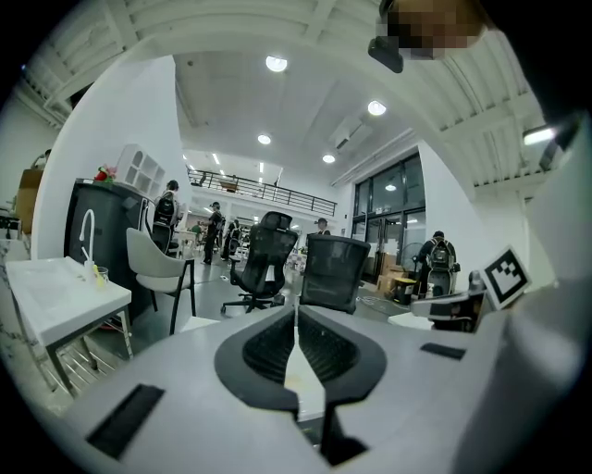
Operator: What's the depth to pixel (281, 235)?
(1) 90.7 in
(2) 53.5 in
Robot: 2
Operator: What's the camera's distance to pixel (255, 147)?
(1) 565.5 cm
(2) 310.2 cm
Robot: 1
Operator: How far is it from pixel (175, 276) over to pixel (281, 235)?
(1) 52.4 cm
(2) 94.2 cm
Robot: 2
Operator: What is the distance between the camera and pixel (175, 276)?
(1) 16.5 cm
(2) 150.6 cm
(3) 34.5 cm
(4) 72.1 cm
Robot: 4
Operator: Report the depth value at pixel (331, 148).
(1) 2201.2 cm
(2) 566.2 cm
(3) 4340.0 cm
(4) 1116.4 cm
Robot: 2
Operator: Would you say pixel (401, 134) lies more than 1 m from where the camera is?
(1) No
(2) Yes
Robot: 2
